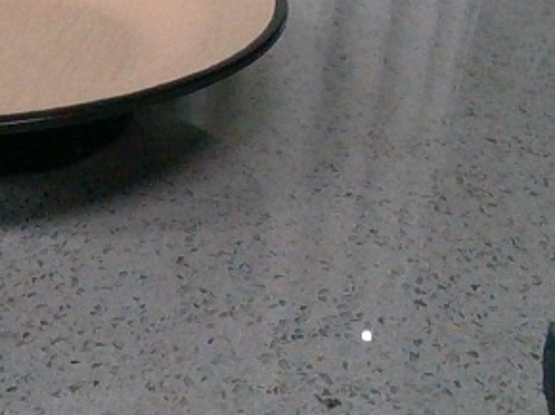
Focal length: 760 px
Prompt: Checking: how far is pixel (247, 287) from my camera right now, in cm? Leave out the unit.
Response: 21.1

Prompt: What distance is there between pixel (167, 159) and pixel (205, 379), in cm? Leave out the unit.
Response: 10.5

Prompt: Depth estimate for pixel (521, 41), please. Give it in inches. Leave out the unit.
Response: 15.5

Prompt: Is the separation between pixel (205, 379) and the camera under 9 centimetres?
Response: no

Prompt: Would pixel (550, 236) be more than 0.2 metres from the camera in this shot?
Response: yes

